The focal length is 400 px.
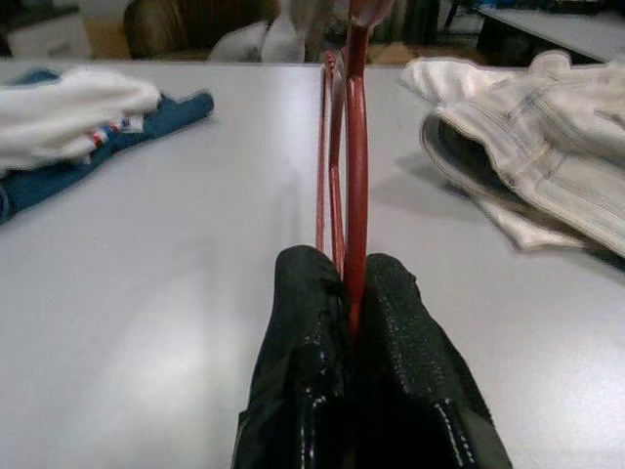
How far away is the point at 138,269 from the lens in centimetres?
25.9

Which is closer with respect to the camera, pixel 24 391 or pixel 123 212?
pixel 24 391

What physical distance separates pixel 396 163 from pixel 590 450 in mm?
265

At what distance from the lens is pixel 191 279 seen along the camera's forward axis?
252 millimetres

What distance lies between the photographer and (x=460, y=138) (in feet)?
1.130

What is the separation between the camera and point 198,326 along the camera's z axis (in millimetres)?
222

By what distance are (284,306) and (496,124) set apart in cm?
30.2

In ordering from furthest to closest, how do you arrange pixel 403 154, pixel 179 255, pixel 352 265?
1. pixel 403 154
2. pixel 179 255
3. pixel 352 265

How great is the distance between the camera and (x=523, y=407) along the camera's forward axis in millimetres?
186

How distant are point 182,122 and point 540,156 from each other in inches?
14.31

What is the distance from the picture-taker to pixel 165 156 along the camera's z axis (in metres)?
0.389

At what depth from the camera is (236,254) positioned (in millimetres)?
272

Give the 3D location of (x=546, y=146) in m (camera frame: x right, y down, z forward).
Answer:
(0.181, -0.066, 0.306)

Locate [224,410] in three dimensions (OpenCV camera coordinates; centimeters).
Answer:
(-4.1, 8.3, 18.4)

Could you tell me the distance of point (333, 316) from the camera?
0.065 m

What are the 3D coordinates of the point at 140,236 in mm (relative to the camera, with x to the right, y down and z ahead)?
(-124, 4, 287)

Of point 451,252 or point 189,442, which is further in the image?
point 451,252

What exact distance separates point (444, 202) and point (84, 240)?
0.277 meters

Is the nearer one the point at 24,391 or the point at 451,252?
the point at 24,391

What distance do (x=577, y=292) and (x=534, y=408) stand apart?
3.83 inches

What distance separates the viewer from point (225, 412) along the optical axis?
0.603ft

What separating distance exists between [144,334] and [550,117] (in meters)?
0.322

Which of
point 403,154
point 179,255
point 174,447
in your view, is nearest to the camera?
point 174,447
